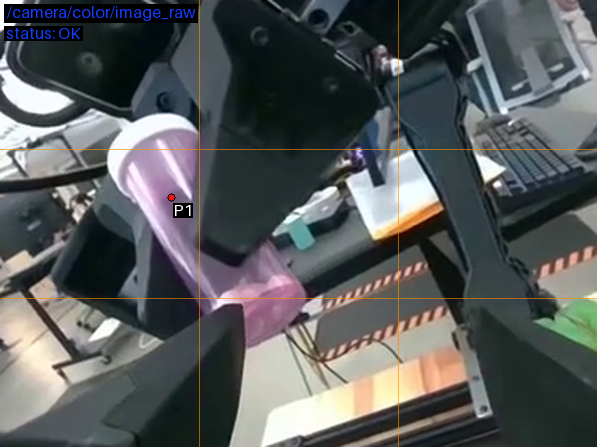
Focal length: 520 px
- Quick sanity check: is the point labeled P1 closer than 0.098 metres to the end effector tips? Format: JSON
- {"answer": true}
